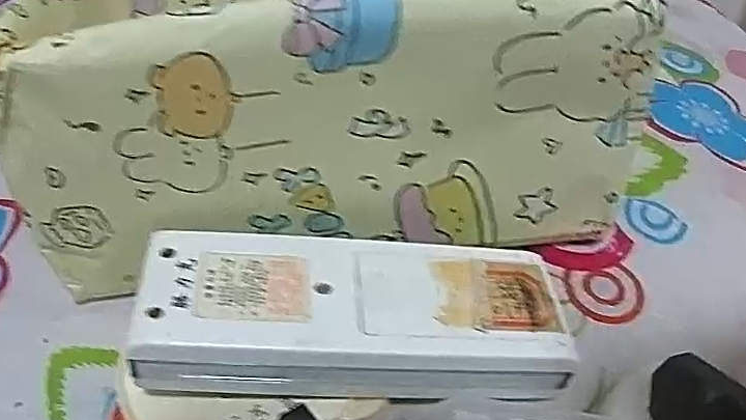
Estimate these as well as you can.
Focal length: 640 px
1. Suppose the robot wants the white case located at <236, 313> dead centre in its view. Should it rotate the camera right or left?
left
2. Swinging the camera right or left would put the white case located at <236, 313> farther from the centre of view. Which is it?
right
